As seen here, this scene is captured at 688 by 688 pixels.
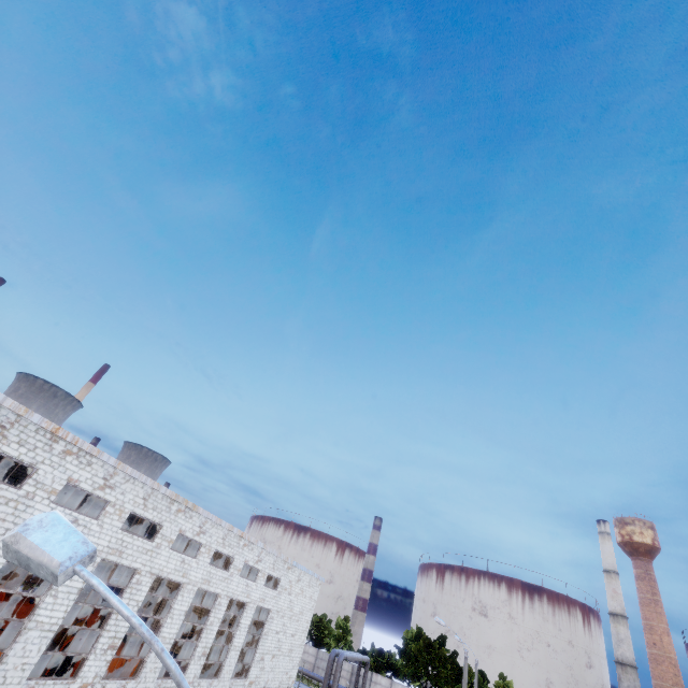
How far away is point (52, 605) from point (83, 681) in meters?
5.20

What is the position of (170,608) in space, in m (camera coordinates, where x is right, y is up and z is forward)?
(-11.80, -18.01, 23.38)

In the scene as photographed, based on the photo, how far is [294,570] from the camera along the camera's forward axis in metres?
37.2

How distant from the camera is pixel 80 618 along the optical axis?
1206 inches

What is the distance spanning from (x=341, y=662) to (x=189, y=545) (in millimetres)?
21473

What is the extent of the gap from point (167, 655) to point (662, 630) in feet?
330

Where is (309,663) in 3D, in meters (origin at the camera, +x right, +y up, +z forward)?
(-5.25, -48.05, 51.69)

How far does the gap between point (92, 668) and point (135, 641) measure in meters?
22.8

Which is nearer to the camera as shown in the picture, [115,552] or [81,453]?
[81,453]

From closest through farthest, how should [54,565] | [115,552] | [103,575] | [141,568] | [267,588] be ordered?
[54,565], [115,552], [141,568], [267,588], [103,575]

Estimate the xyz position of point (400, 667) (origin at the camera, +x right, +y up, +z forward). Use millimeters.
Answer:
(8782, -50269, 53531)

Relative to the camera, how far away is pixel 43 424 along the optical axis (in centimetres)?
1648

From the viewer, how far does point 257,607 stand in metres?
34.6

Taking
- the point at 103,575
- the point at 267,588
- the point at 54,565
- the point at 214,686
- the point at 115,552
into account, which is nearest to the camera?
the point at 54,565

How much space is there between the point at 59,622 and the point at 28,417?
1076cm

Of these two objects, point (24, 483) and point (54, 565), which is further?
point (24, 483)

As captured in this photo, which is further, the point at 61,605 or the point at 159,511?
the point at 159,511

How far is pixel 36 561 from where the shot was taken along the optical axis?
10.9 ft

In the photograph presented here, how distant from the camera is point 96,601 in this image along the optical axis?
3534 cm

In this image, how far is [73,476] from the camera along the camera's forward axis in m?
17.9

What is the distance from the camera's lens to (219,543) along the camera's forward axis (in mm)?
27281

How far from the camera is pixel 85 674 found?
18.5 m

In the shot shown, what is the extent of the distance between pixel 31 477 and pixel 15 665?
27.7ft
